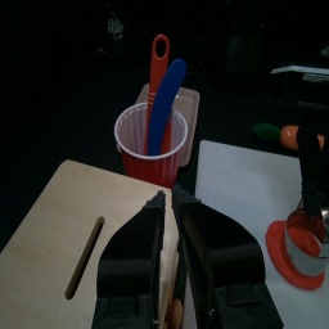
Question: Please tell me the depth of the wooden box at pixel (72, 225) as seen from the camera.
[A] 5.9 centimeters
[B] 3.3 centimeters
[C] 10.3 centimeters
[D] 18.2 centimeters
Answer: D

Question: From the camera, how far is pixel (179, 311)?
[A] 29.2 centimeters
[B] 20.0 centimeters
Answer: B

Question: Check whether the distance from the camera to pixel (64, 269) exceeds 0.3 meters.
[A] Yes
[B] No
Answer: B

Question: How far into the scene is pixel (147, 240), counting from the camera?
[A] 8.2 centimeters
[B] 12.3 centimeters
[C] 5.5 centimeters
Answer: A

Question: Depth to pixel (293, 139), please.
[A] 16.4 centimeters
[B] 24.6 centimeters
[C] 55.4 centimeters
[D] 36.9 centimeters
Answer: D

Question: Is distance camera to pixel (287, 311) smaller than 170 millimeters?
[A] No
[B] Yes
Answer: A

